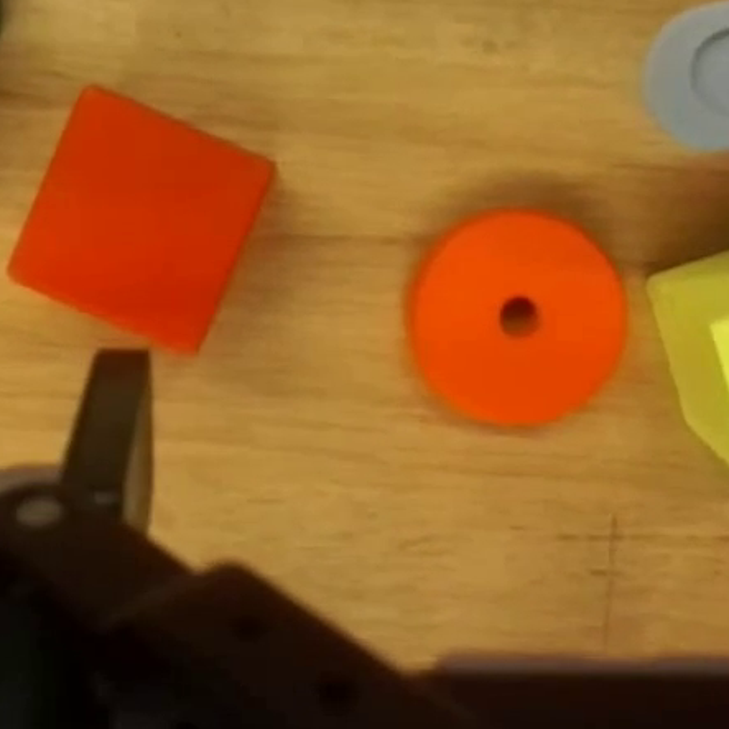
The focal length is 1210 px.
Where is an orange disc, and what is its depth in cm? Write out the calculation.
Pixel: (514, 295)
Edges: (407, 317), (626, 317)
Size in pixels = 626 − 407 = 219 px
True size ≈ 3.6 cm
Depth = focal length × true size / size in pixels = 1210 × 3.6 / 219 = 19.9 cm
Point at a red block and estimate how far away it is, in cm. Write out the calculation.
Pixel: (148, 196)
Edges: (98, 316), (181, 123)
Size in pixels = √((181 − 98)² + (316 − 123)²) = 210 px
True size ≈ 3.2 cm
Depth = focal length × true size / size in pixels = 1210 × 3.2 / 210 = 18.4 cm
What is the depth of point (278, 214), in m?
0.211
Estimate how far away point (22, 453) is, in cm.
21.4
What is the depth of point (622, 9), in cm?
20.8
